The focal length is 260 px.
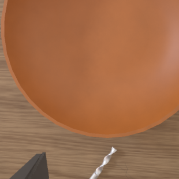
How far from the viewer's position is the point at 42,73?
0.26 m

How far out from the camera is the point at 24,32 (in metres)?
0.25

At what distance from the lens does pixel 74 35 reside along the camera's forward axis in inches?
10.33

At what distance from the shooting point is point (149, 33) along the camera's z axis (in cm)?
24.3

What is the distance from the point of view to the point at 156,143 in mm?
256

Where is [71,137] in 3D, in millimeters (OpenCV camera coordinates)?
(-19, 50, 279)

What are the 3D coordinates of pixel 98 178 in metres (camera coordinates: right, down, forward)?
(0.010, 0.093, 0.276)

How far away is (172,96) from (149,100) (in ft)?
0.07

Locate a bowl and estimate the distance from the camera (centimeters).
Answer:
[108, 34], 25.3 centimeters

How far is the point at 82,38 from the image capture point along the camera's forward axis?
26.1 centimetres

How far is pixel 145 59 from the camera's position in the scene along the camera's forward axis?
0.807 ft

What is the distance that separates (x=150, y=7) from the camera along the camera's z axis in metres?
0.24
